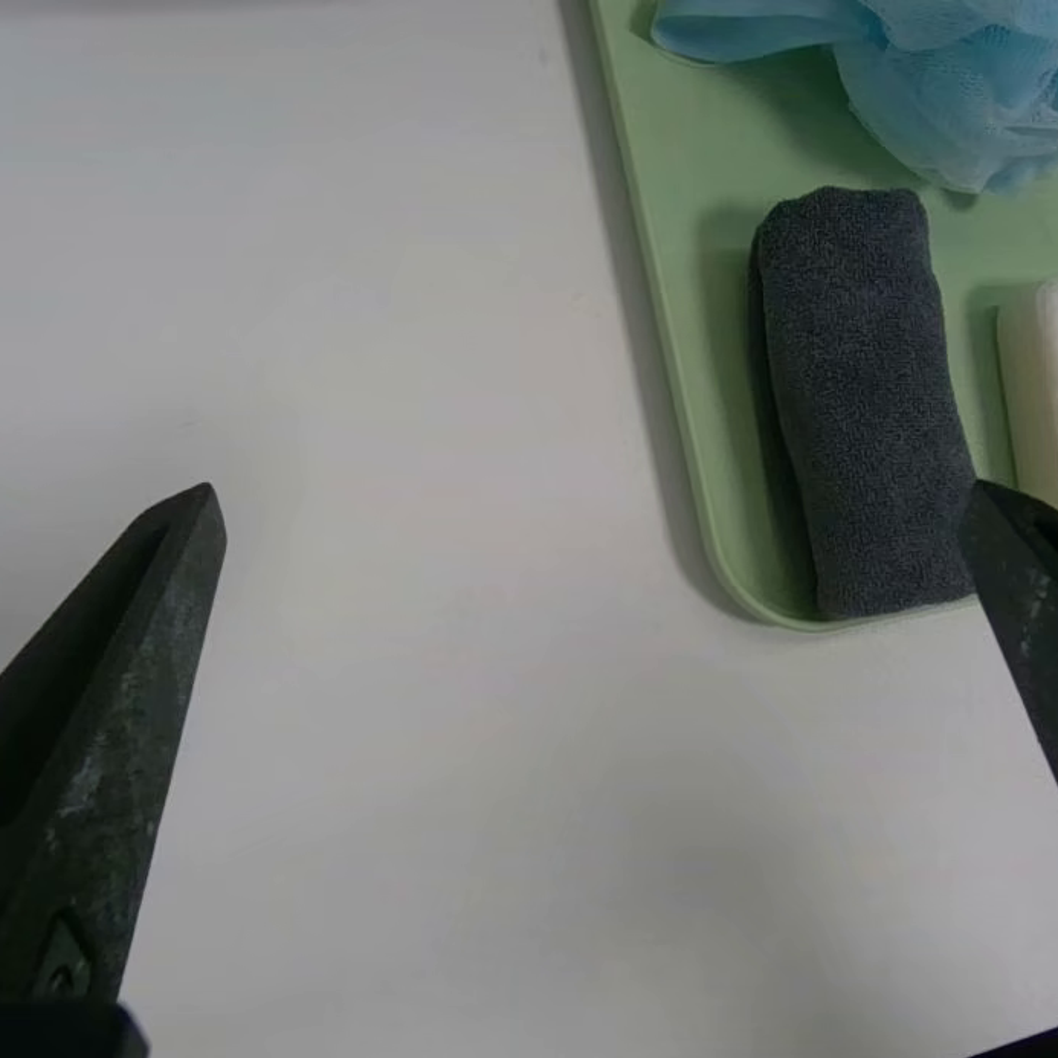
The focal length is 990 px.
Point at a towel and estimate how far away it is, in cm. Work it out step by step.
Position in the image: (863, 396)
Endpoints: (827, 189), (907, 609)
Apparent span = √((907 - 827)² + (609 - 189)²) = 428 px
True span ≈ 12.6 cm
Distance from the camera = focal length · true span / apparent span = 990 · 12.6 / 428 = 29.1 cm
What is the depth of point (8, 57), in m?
0.285
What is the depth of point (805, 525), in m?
0.318
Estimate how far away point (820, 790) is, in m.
0.311
